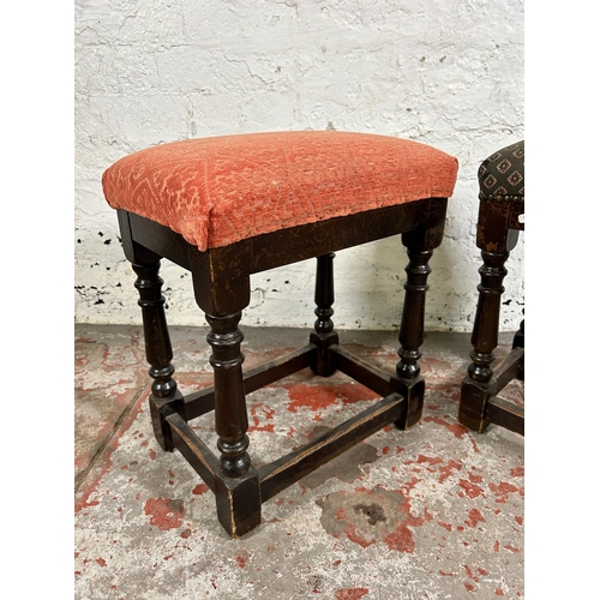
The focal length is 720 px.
The stool leg at column 233, row 430 is at a depth of ninety-one centimetres.
Point column 210, row 300 is at a depth of eighty-two centimetres.
The red fabric seat cushion is at a depth of eighty-one centimetres.
The wooden stool at column 257, row 235 is at a depth of eighty-three centimetres.
Point column 489, row 303 is at a depth of one hundred eight centimetres.
Point column 367, row 46 is at a depth of one hundred thirty-two centimetres.
